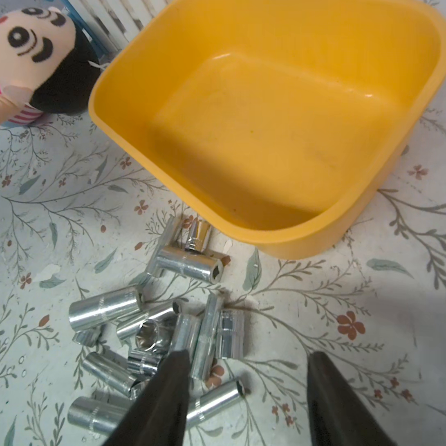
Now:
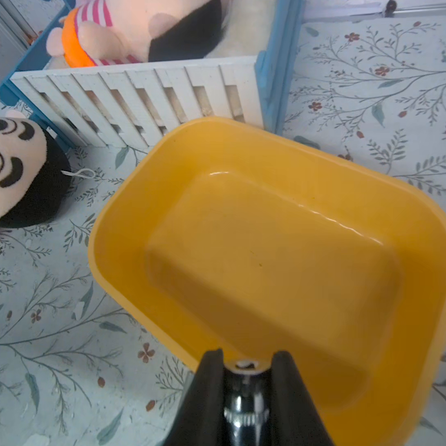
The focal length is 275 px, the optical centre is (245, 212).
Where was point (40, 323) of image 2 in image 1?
[64, 187]
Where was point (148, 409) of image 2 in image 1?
[136, 248]
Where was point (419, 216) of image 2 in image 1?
[415, 35]
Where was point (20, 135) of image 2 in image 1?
[52, 21]
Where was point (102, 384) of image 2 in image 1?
[104, 230]
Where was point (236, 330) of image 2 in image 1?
[220, 186]
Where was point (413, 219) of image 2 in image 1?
[411, 44]
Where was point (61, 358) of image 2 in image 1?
[76, 212]
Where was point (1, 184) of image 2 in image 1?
[33, 59]
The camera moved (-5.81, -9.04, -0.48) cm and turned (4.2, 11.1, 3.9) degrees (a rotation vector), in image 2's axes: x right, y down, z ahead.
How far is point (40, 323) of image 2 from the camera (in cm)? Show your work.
Same point in image 1: (64, 187)
Lens distortion: small, but non-square pixels can throw off triangulation
Depth by eye ≈ 26.9 cm
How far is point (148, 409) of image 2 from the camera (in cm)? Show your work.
Same point in image 1: (136, 248)
Lens distortion: small, but non-square pixels can throw off triangulation
Depth by eye ≈ 21.5 cm
